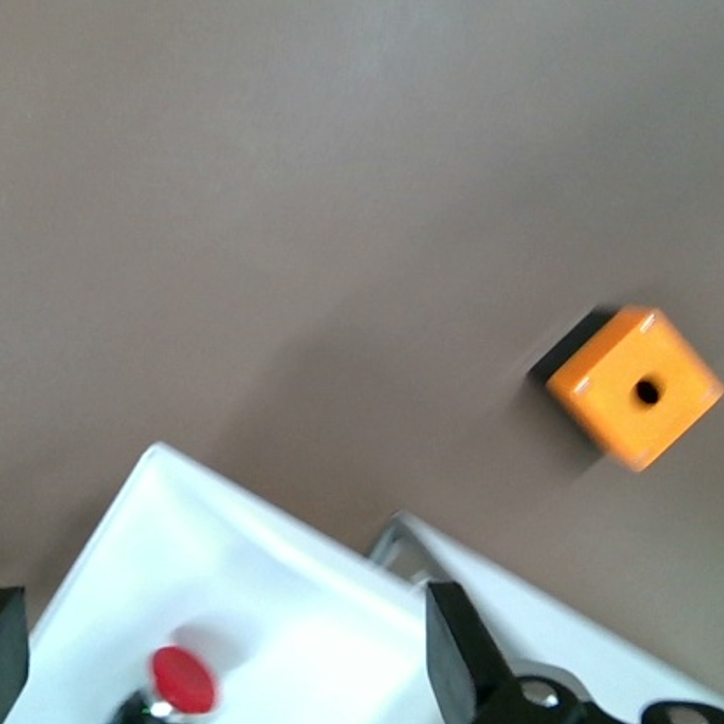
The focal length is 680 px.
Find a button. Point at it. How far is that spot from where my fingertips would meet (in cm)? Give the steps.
Where the fingertips would meet: at (225, 596), depth ≈ 16.4 cm
Button: at (179, 682), depth ≈ 32.1 cm
Ahead = object depth - fingertip depth = 32.1 - 16.4 = 15.7 cm
Right of the fingertips ≈ -3.2 cm
Down from the fingertips ≈ 9.9 cm
Distance = √(ahead² + right² + down²) = √(15.7² + (-3.2)² + 9.9²) = 18.8 cm
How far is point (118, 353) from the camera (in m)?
0.470
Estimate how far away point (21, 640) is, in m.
0.147
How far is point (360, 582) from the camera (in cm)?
33.2
